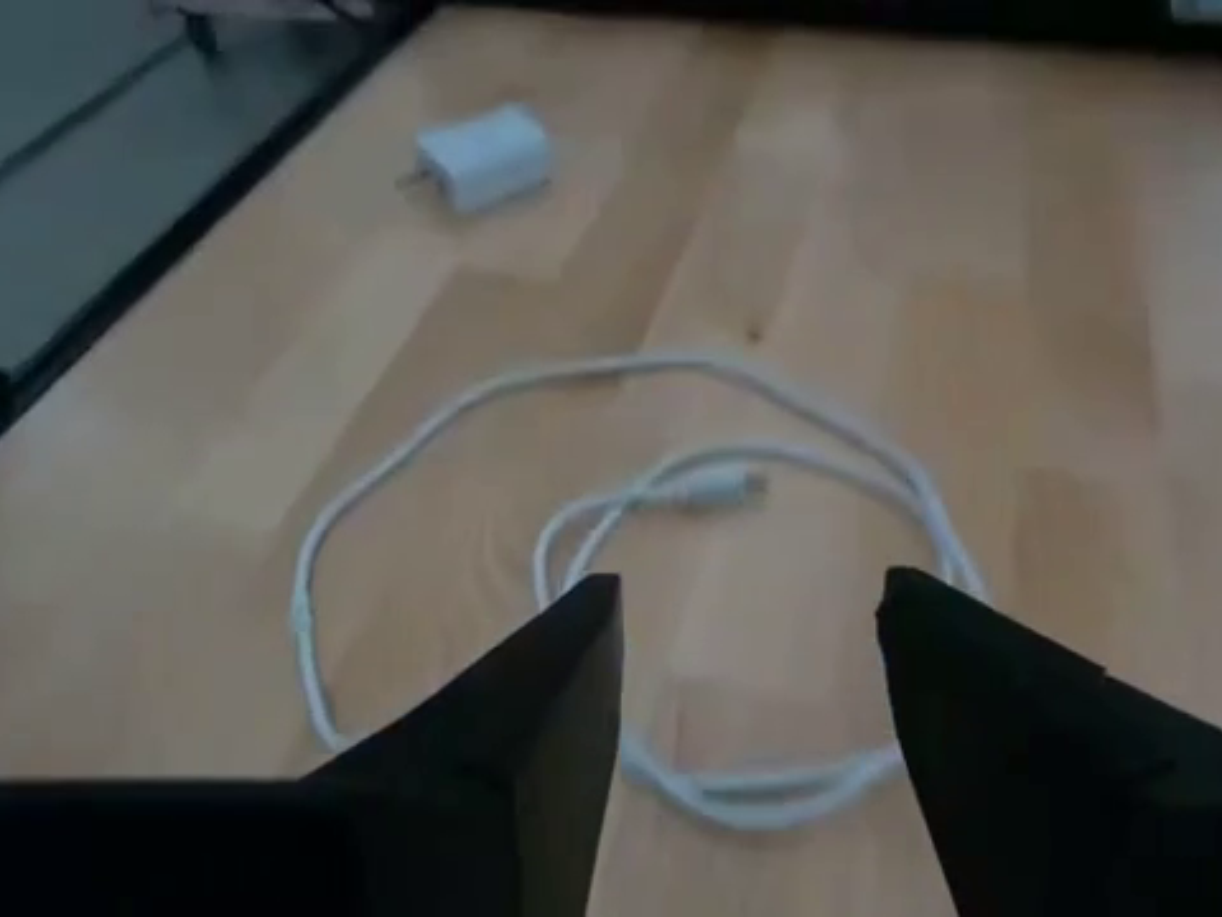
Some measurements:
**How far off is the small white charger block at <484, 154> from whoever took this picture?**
Maybe 33.5 cm.

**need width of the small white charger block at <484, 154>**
I'd put it at 4.8 cm.

